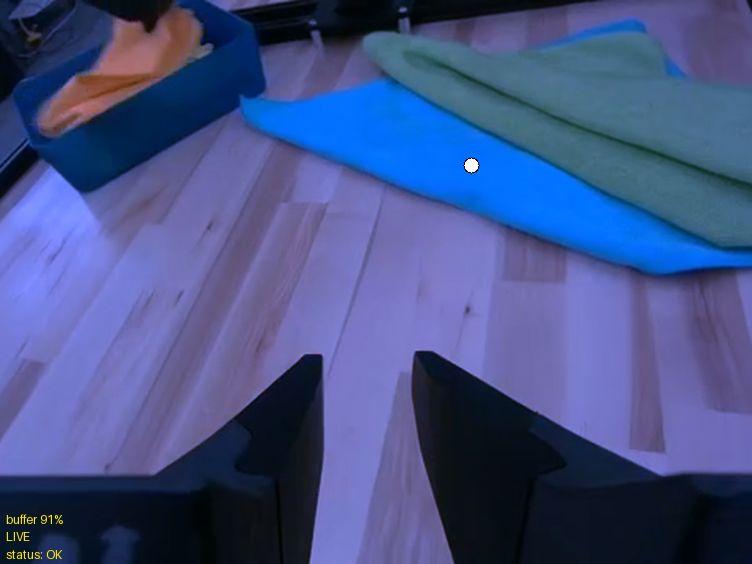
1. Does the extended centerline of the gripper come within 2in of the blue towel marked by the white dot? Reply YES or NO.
NO
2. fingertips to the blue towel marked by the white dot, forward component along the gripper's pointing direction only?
11.9in
